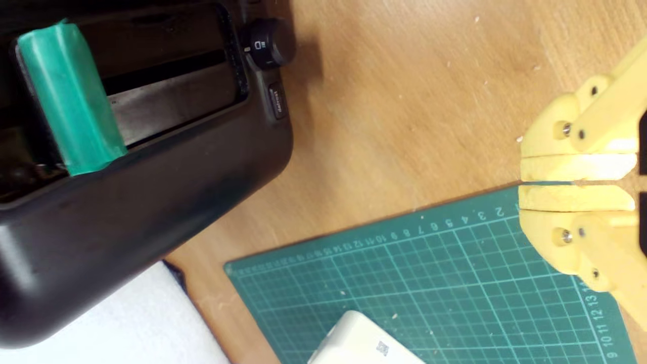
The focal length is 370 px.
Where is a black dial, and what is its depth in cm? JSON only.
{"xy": [270, 46], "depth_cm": 28.0}
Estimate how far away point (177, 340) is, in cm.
60.7
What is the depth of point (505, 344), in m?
0.370
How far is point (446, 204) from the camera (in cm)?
33.8
